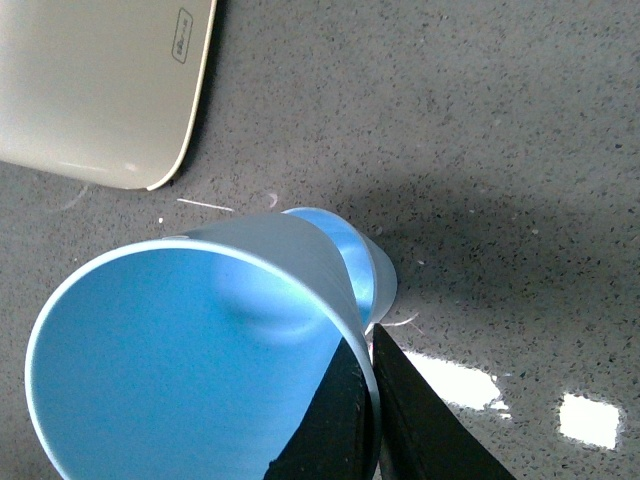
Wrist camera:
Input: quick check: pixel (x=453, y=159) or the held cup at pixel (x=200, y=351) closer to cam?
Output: The held cup at pixel (x=200, y=351).
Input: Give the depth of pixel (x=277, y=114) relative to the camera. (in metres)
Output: 0.310 m from the camera.
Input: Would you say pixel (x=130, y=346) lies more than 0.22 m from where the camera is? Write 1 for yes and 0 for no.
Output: 0
